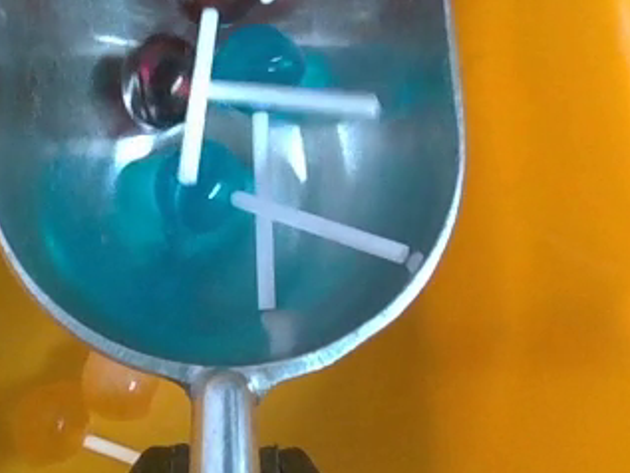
Input: How far from the camera would you say the point at [56, 414] is? Answer in a sentence.
Output: From the look of it, the point at [56, 414] is 6.0 inches from the camera.
Input: Which is farther from the spot the photo was taken from, the point at [229, 468] or the point at [430, 340]? Answer in a sentence.
Output: Between the point at [229, 468] and the point at [430, 340], the object deeper in the scene is the point at [430, 340].
Input: distance from camera to the point at [28, 460]? Answer in a sentence.
Output: The distance between the lens and the point at [28, 460] is 5.9 inches.
Input: Tell me which of the point at [362, 444] and the point at [159, 468] is more distant from the lens. Answer in a sentence.
Output: Between the point at [362, 444] and the point at [159, 468], the greater distance from the camera belongs to the point at [362, 444].
Input: Report the depth value at the point at [414, 440]. Use a full sentence.
Output: The camera's distance to the point at [414, 440] comes out to 6.6 inches.
Input: Measure how far the point at [56, 414] and the point at [28, 460] are from each other. Answer in a sentence.
Output: The point at [56, 414] and the point at [28, 460] sit about 0.4 inches from each other.
